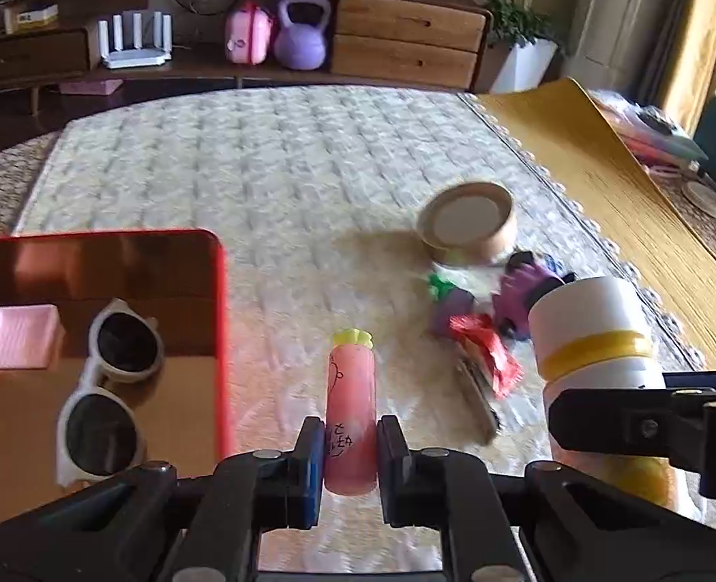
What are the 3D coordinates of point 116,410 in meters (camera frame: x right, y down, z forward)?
(-0.117, 0.057, 0.224)

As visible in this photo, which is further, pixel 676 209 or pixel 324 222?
pixel 676 209

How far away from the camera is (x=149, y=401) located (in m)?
0.254

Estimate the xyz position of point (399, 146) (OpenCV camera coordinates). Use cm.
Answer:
(4.4, -15.3, 52.7)

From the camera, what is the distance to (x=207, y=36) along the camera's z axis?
1715mm

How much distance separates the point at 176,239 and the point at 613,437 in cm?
23.7

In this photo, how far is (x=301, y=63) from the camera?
1.573 meters

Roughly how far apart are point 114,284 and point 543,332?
0.797 ft

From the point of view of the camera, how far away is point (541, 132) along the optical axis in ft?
2.081

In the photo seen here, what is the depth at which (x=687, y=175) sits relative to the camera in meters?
0.648

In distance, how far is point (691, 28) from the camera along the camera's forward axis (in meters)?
1.253

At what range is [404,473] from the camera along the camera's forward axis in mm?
99

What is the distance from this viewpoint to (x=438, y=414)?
0.279m

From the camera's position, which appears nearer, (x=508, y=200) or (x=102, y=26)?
(x=508, y=200)

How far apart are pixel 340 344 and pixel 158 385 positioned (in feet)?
0.466

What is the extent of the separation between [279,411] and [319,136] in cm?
33.8

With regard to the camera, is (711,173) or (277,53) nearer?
(711,173)
